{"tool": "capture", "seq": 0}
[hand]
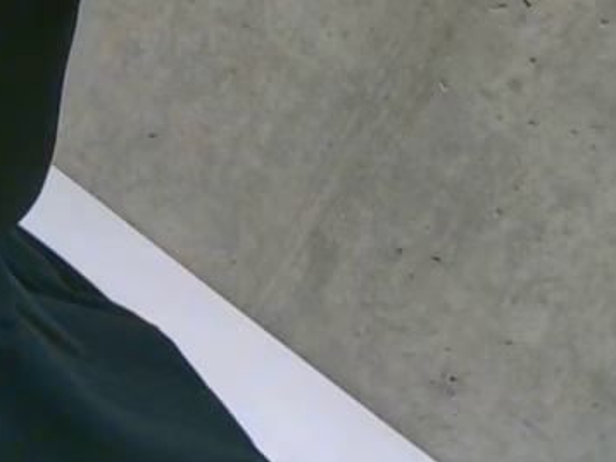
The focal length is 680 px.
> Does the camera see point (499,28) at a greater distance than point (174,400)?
yes
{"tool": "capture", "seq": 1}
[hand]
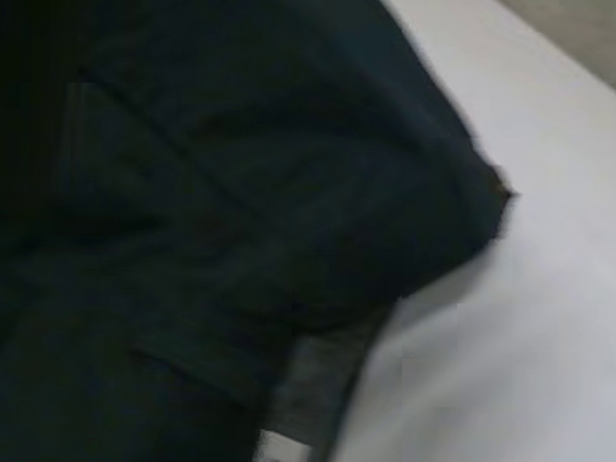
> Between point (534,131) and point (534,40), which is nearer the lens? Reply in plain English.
Point (534,131) is closer.
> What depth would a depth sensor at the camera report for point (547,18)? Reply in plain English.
Estimated at 679 mm.
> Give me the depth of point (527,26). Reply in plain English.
I'd estimate 697 mm.
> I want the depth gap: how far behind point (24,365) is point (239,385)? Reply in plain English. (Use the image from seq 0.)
Point (239,385) is 285 mm farther back.
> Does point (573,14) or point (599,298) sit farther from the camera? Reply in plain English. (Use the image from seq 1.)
That would be point (573,14).
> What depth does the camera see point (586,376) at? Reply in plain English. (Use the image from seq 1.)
Depth: 335 mm.
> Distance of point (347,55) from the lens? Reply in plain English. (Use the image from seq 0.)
Maybe 685 mm.
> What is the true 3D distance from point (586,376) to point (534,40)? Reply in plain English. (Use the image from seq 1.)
About 445 mm apart.
